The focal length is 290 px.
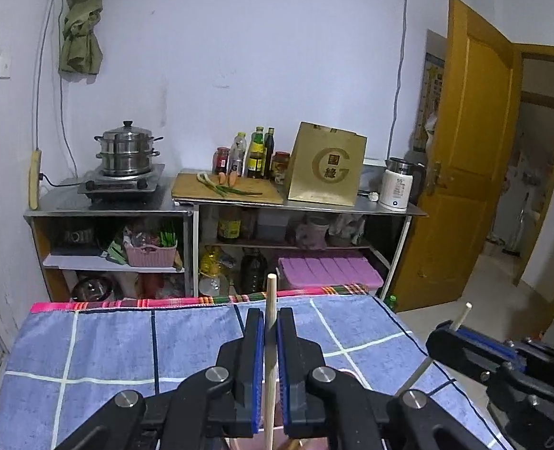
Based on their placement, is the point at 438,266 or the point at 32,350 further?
the point at 438,266

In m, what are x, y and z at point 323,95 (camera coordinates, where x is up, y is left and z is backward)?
(0.709, -0.254, -1.469)

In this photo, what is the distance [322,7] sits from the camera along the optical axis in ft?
4.124

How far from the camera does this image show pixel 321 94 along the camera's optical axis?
146.6 centimetres

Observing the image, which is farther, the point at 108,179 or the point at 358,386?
the point at 108,179

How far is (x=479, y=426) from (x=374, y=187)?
1295mm

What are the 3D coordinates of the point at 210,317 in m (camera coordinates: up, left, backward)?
(-0.172, 0.124, -0.516)

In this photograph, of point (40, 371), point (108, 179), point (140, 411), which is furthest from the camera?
point (108, 179)

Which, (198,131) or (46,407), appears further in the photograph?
(198,131)

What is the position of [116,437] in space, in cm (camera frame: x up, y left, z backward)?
(-5.0, 3.8, -4.8)

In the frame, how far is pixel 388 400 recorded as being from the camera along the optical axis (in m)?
0.067

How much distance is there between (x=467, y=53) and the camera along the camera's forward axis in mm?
1115

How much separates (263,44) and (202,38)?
311 millimetres

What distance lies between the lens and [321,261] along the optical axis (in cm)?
157.8

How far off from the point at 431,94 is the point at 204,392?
2.006 m

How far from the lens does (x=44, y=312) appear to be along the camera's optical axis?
422mm

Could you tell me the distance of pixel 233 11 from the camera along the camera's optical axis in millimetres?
1193

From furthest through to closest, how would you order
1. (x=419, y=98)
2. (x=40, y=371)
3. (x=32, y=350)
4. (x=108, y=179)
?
(x=419, y=98)
(x=108, y=179)
(x=32, y=350)
(x=40, y=371)

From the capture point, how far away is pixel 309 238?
1.600 metres

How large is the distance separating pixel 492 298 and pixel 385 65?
206.4cm

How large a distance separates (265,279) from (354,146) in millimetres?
897

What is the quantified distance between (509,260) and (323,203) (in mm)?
3245

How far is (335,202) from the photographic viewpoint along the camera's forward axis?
124.0 centimetres
